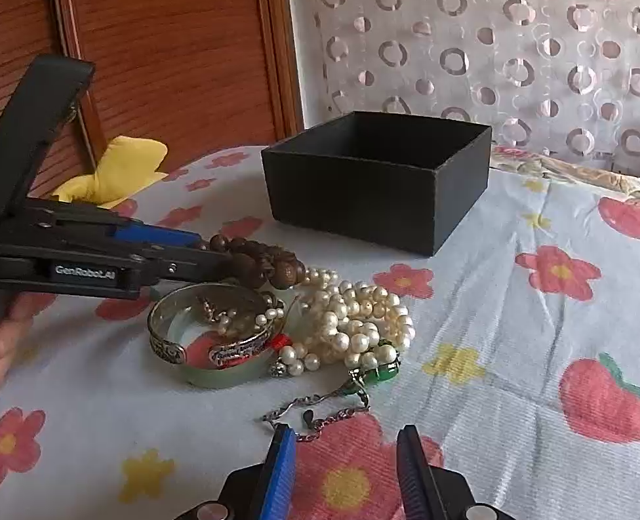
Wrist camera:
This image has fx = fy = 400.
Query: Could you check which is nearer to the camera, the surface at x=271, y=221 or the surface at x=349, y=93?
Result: The surface at x=271, y=221.
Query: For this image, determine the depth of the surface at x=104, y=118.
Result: 81.4 centimeters.
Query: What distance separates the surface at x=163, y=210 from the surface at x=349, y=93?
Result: 203.8 centimeters.
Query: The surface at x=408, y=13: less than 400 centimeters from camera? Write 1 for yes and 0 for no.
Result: 1
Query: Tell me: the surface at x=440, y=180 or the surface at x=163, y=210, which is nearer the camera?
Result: The surface at x=440, y=180.
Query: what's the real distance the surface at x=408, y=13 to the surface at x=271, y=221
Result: 198.7 centimeters.
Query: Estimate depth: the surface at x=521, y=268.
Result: 22.1 centimeters.
